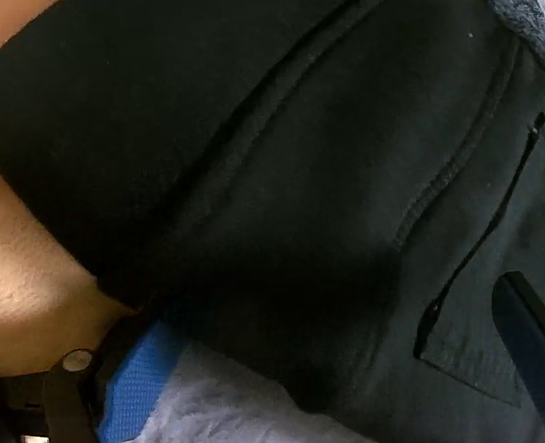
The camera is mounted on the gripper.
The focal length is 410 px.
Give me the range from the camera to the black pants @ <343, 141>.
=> About 10.1 cm.
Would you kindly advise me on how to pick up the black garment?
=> Please pinch a fold of the cloth gently and lift it slowly so that it doesn't snag or bunch up.
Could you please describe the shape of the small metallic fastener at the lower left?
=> Small and round
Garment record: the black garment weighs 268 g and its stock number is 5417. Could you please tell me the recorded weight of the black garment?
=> The black garment's recorded weight is 268 g.
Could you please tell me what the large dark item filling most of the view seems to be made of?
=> It seems to be made of a soft woven or knitted fabric.
